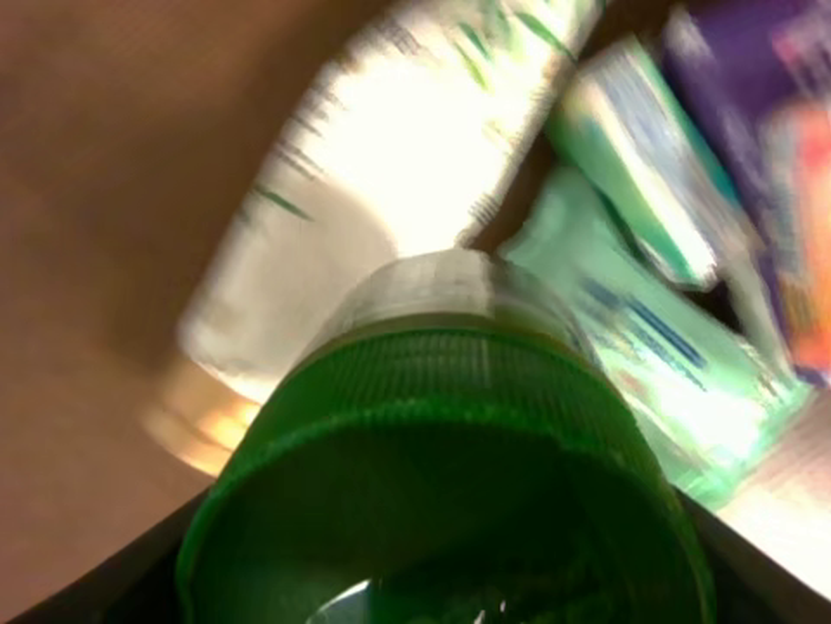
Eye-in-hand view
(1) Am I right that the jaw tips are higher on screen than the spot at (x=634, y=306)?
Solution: No.
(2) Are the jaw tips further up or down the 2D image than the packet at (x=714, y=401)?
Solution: Down.
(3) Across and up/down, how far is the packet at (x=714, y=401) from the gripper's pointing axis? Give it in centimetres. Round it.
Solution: Right by 9 centimetres / down by 3 centimetres.
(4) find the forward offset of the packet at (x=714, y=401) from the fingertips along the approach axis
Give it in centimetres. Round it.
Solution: 9 centimetres.
